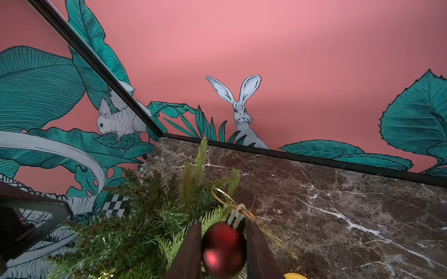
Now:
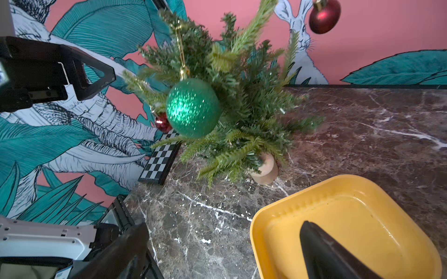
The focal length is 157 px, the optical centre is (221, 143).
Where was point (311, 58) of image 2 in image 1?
[254, 130]
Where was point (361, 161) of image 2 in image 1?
[302, 241]
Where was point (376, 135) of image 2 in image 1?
[309, 213]
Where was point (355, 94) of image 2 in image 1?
[290, 166]
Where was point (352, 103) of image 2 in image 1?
[289, 176]
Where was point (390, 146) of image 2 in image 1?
[320, 225]
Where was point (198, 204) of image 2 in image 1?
out of view
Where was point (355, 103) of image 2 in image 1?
[291, 176]
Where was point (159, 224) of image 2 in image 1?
out of view
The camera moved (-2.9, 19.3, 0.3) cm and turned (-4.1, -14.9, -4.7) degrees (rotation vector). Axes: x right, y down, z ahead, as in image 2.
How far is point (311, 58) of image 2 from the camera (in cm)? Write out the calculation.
Same point in image 1: (254, 130)
Lens distortion: small, but non-square pixels can throw off triangulation
Depth ~ 50.8 cm
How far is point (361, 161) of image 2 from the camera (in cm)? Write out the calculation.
Same point in image 1: (302, 241)
Lens distortion: small, but non-square pixels can throw off triangulation
Depth ~ 35.6 cm
